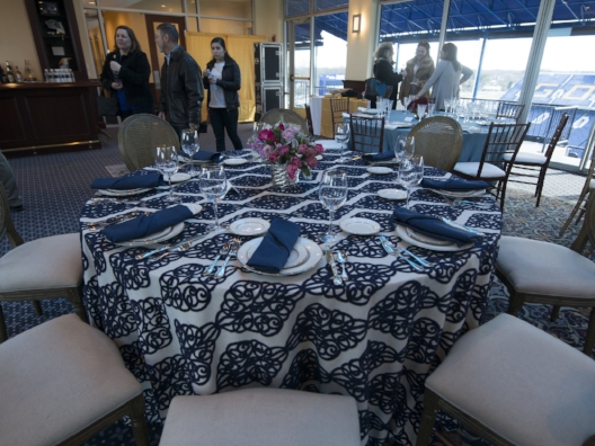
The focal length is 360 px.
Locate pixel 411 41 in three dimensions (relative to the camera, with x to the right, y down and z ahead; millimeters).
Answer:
(2364, -3760, 7469)

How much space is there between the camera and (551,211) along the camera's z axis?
3.74 meters

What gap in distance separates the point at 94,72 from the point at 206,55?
2.58m

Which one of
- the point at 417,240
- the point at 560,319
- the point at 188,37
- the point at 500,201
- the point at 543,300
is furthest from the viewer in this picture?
the point at 188,37

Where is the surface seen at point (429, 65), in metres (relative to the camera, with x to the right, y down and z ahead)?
(1.91, -2.26, 5.20)

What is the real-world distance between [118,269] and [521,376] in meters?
1.22

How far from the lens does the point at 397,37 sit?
762cm

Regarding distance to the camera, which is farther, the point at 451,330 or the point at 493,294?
the point at 493,294

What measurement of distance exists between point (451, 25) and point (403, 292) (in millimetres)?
6848

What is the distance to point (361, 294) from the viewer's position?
94cm

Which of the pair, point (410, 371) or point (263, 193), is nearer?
point (410, 371)

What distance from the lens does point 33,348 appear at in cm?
110

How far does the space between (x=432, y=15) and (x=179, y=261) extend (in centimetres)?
779

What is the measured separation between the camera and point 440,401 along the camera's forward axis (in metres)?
1.08

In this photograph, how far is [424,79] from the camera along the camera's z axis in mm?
5295

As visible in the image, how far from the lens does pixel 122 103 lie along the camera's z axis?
15.4 feet

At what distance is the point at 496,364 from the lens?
1074 mm

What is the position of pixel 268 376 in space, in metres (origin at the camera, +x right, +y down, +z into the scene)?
(-0.09, 0.46, 1.06)

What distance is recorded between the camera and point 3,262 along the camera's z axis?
1.60 meters

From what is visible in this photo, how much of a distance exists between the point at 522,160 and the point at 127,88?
4493 mm

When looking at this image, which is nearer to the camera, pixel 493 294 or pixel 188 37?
pixel 493 294

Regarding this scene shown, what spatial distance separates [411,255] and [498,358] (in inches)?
16.3

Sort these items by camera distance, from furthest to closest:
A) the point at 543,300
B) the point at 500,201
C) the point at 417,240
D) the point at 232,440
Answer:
1. the point at 500,201
2. the point at 543,300
3. the point at 417,240
4. the point at 232,440
